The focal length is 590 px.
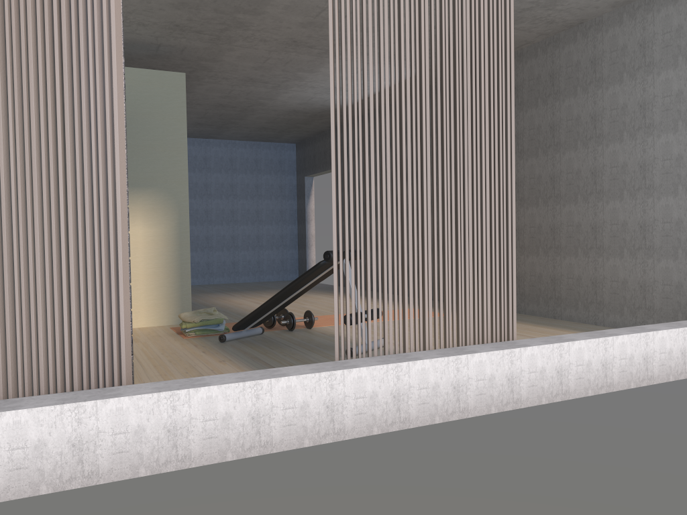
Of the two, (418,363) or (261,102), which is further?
(261,102)

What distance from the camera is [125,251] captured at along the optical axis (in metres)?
2.42

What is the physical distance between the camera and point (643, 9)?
4.89 m

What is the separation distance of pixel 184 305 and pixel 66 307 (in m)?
3.73

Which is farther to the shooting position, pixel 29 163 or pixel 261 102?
pixel 261 102

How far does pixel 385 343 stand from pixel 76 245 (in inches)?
57.7

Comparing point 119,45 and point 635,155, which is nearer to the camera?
point 119,45

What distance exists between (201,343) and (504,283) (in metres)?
2.63

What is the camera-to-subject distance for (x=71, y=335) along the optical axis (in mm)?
2352

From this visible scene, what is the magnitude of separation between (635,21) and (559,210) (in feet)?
5.71

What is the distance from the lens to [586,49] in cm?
542

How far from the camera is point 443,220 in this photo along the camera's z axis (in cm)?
309

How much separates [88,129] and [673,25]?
446 cm

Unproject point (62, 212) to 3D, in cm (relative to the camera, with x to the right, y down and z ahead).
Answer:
(-108, -17, 229)

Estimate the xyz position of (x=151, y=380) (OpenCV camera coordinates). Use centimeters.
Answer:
(-116, 74, 358)

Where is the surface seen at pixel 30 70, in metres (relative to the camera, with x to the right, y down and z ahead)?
(-1.18, -0.70, 2.24)

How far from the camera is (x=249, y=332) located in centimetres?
509

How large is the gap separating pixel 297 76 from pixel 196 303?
323 cm

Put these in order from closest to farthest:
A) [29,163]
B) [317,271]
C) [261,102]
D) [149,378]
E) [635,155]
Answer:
[29,163], [149,378], [317,271], [635,155], [261,102]

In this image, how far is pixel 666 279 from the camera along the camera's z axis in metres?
4.78

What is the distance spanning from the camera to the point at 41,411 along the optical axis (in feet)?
6.86

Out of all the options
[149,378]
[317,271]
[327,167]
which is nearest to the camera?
[149,378]

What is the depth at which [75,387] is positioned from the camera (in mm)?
2329
